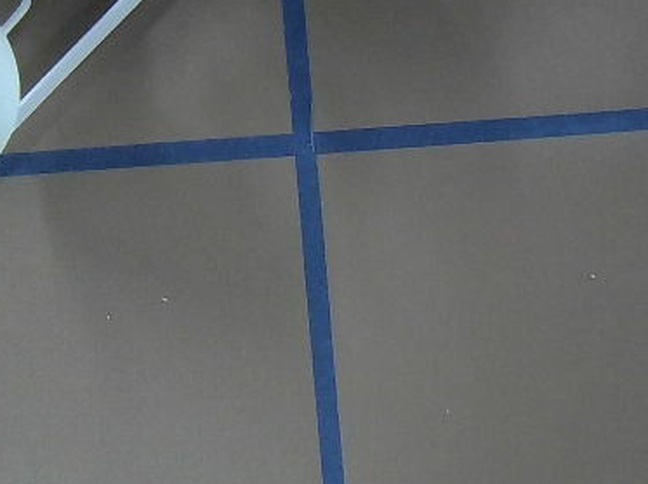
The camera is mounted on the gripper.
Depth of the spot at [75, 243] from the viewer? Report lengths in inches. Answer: It's 14.6 in away.
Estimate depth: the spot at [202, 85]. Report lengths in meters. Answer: Looks like 0.367 m.
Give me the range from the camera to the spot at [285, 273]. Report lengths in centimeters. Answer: The depth is 36.9 cm.
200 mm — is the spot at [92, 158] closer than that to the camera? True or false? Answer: False
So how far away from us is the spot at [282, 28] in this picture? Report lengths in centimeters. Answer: Close to 36.5 cm.
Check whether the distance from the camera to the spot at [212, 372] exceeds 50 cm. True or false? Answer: False
